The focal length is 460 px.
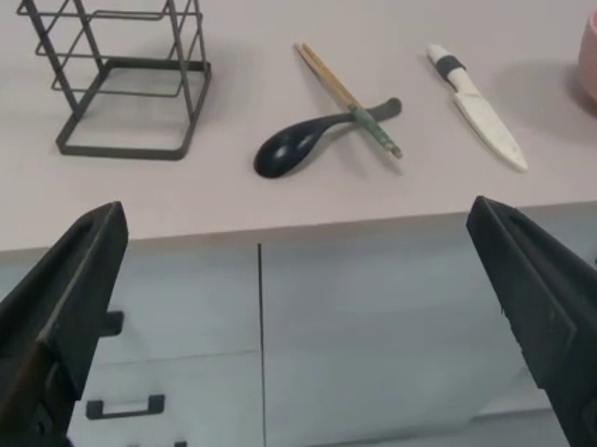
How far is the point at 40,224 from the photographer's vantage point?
1.143 ft

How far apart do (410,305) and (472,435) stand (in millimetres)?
689

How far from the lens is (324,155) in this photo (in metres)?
0.421

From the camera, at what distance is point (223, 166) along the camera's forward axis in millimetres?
402

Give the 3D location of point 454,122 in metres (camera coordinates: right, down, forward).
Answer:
(0.152, -0.098, 0.471)

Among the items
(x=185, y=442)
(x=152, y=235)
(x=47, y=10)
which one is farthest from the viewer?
(x=185, y=442)

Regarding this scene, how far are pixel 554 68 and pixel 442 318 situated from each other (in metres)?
0.320

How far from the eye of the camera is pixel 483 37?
0.617m

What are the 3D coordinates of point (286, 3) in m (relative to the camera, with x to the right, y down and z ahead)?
(-0.018, -0.308, 0.659)

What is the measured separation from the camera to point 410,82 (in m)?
0.523

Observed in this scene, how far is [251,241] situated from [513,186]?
228 millimetres

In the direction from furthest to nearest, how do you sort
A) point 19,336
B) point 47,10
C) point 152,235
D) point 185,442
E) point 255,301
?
point 185,442 > point 47,10 > point 255,301 > point 152,235 > point 19,336

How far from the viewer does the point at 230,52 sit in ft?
1.802

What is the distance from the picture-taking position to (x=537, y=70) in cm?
55.9

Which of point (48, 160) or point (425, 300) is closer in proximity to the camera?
point (48, 160)

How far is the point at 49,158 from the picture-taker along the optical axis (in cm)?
40.2

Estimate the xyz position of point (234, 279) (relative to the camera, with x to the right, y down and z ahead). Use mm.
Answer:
(-60, 52, 426)

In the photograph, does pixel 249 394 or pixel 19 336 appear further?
pixel 249 394

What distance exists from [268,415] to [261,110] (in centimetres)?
52.3

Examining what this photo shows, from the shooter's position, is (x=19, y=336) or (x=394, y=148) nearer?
(x=19, y=336)

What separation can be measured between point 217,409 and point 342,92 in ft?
1.659

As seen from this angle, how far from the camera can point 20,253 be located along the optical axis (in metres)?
0.335

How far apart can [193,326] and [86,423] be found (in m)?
0.333
